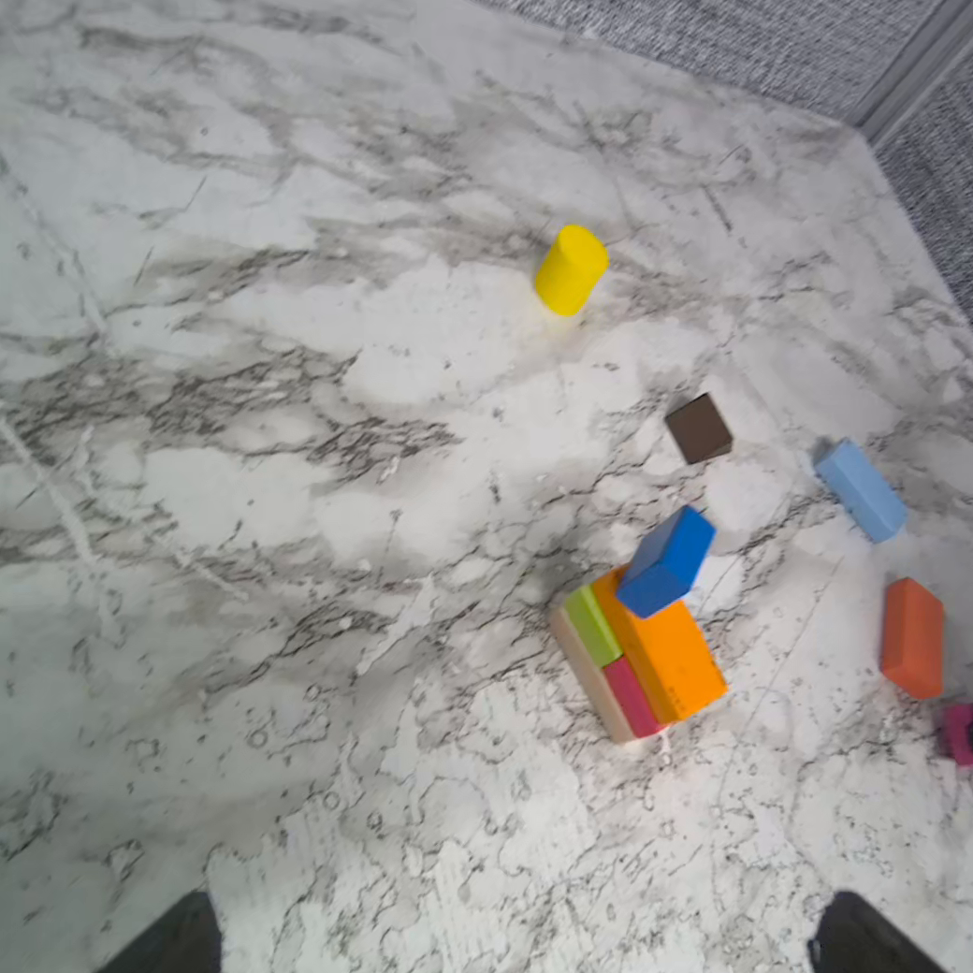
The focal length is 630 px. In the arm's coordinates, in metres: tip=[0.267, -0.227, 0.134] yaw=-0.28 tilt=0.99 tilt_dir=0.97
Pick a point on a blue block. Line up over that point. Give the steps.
Blue block: pixel (669, 557)
Where the gripper would land: (339, 915)
Error right in the image ≈ 0.084 m
Error up in the image ≈ 0.101 m
Image right, in the arm's axes = (cos(yaw), sin(yaw)) = (cos(-0.28), sin(-0.28)) = (0.961, -0.276)
Image up, in the arm's axes = (-sin(yaw), cos(yaw)) = (0.276, 0.961)
Move = error right · image right + error up · image up = 0.084 · (0.961, -0.276) + 0.101 · (0.276, 0.961) = (0.109, 0.074) m
Goal = tip + move = (0.267, -0.227) + (0.109, 0.074) = (0.376, -0.153) m
Distance to move = √(0.109² + 0.074²) = 0.132 m
Already lined up (within 0.02 m)? 0.132 ≥ 0.02, so no
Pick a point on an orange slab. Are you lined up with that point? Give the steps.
Orange slab: pixel (662, 642)
Where the gripper would land: (339, 915)
Error right in the image ≈ 0.102 m
Error up in the image ≈ 0.084 m
Image right, in the arm's axes = (cos(yaw), sin(yaw)) = (cos(-0.28), sin(-0.28)) = (0.961, -0.276)
Image up, in the arm's axes = (-sin(yaw), cos(yaw)) = (0.276, 0.961)
Move = error right · image right + error up · image up = 0.102 · (0.961, -0.276) + 0.084 · (0.276, 0.961) = (0.121, 0.053) m
Goal = tip + move = (0.267, -0.227) + (0.121, 0.053) = (0.388, -0.174) m
Distance to move = √(0.121² + 0.053²) = 0.132 m
Lined up (within 0.02 m)? 0.132 ≥ 0.02, so no
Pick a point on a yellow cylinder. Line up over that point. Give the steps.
Yellow cylinder: pixel (575, 264)
Where the gripper would land: (339, 915)
Error right in the image ≈ 0.082 m
Error up in the image ≈ 0.276 m
Image right, in the arm's axes = (cos(yaw), sin(yaw)) = (cos(-0.28), sin(-0.28)) = (0.961, -0.276)
Image up, in the arm's axes = (-sin(yaw), cos(yaw)) = (0.276, 0.961)
Move = error right · image right + error up · image up = 0.082 · (0.961, -0.276) + 0.276 · (0.276, 0.961) = (0.155, 0.243) m
Goal = tip + move = (0.267, -0.227) + (0.155, 0.243) = (0.422, 0.016) m
Distance to move = √(0.155² + 0.243²) = 0.288 m
Already lined up (within 0.02 m)? 0.288 ≥ 0.02, so no
